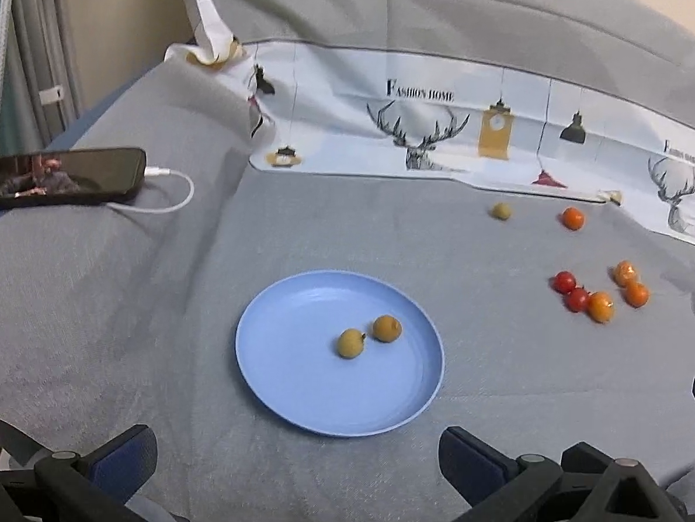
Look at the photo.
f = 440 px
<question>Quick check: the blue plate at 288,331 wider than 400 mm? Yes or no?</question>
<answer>no</answer>
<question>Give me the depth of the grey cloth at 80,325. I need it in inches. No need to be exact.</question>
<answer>11</answer>
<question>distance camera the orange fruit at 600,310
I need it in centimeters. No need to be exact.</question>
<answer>47</answer>
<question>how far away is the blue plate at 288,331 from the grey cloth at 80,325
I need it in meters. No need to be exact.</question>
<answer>0.22</answer>
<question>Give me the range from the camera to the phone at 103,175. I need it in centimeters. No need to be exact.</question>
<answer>33</answer>
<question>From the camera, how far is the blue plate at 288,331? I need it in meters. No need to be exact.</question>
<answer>0.44</answer>
